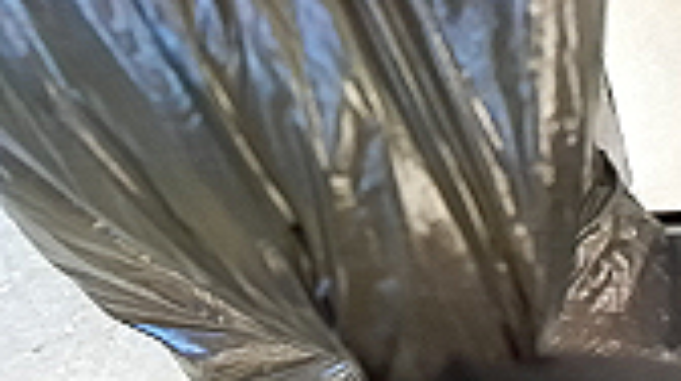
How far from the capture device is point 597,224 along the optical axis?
0.130 meters

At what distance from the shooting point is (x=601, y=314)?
0.130m

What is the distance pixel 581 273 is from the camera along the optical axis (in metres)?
0.128

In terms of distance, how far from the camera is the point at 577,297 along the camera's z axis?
128mm
